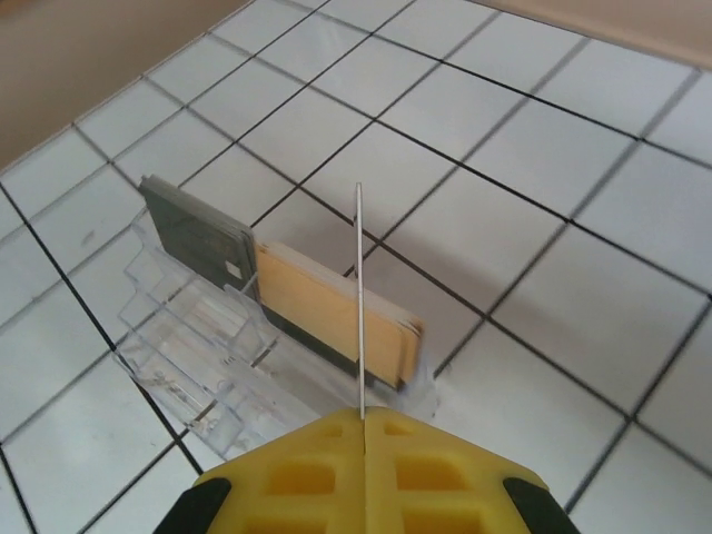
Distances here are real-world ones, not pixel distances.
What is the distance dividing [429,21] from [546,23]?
12.0 centimetres

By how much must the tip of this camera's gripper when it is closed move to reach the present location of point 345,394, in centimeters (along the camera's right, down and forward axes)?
(-0.9, 4.5, 19.2)

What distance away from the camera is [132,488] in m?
0.280

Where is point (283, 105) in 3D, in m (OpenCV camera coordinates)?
(-0.075, -0.173, 0.454)

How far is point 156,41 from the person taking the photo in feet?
1.846

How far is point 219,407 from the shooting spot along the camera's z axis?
0.976 feet

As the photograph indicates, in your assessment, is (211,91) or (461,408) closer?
(461,408)

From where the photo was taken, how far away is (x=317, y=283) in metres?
0.192

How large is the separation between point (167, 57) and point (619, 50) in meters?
0.502

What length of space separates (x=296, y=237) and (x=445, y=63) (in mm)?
240

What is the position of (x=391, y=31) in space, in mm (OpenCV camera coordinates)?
(39, -265, 482)

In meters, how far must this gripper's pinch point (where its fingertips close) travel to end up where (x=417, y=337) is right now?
0.086

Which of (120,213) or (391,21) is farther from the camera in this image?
(391,21)

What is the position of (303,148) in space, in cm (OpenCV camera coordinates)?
(-4.9, -11.6, 41.2)

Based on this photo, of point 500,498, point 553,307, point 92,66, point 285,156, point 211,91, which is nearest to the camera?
point 500,498

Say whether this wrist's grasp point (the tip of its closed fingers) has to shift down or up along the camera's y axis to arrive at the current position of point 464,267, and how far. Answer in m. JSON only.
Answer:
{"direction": "up", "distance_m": 0.037}

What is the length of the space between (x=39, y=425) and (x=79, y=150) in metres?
0.303

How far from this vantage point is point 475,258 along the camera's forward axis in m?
0.319

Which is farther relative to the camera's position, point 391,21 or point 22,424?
point 391,21

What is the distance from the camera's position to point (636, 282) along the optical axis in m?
0.287

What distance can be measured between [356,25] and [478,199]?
0.954 ft

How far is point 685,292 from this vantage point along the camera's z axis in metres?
0.278

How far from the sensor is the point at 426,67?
17.26 inches

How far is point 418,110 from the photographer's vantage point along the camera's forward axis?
1.342 feet

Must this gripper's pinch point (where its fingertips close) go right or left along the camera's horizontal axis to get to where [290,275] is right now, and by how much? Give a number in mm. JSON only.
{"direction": "left", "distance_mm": 32}

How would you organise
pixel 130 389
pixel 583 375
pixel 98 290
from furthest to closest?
1. pixel 98 290
2. pixel 130 389
3. pixel 583 375

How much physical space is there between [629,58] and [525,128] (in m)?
0.124
